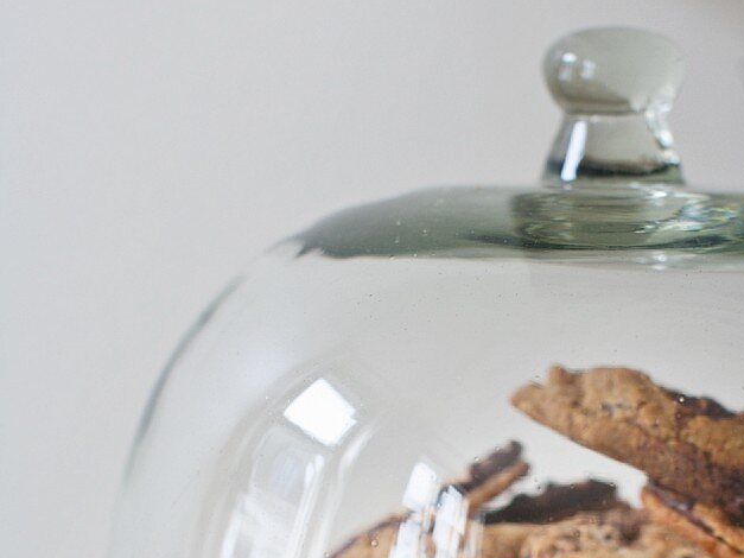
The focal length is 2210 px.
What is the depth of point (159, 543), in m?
0.538
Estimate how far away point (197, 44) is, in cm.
70.6
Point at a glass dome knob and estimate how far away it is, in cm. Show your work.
Position in the image: (614, 105)
Opposite edges: (609, 181), (616, 27)
Size in pixels = √((616 - 609)² + (181 - 27)²) = 154 px
True size ≈ 3.7 cm
Depth = focal length · true size / size in pixels = 2210 · 3.7 / 154 = 53.1 cm
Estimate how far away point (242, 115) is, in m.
0.711
